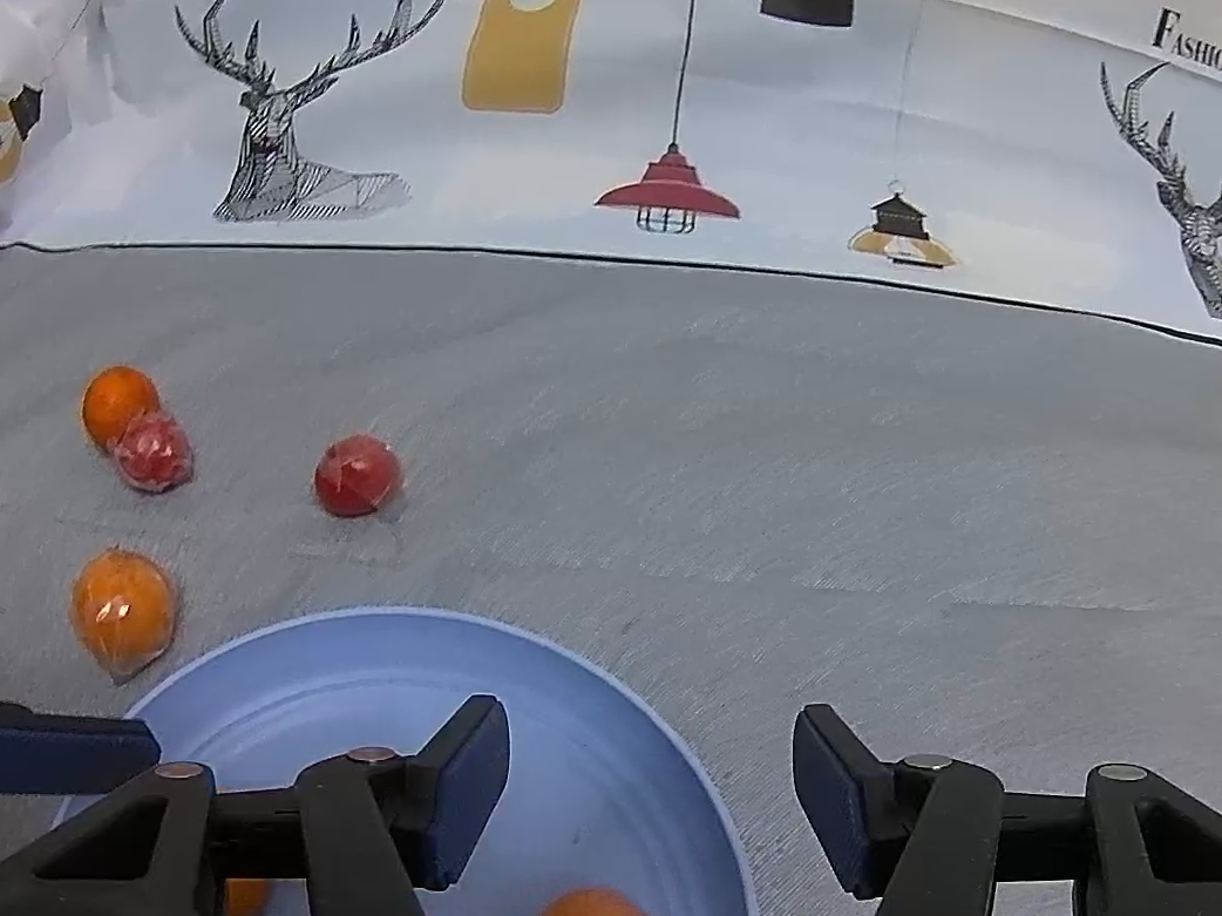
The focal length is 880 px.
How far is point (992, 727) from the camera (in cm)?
27.8
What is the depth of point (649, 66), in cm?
47.9
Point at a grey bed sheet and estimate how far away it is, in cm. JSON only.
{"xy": [1040, 545], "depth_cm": 33.4}
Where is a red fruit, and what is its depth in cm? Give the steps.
Location: (355, 476)
Endpoints: (316, 493), (397, 458)
Span in the image = √((397 - 316)² + (493 - 458)²) = 88 px
True span ≈ 3.4 cm
Distance from the camera = focal length × true span / span in the image = 880 × 3.4 / 88 = 34.0 cm
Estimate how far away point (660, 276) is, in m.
0.44
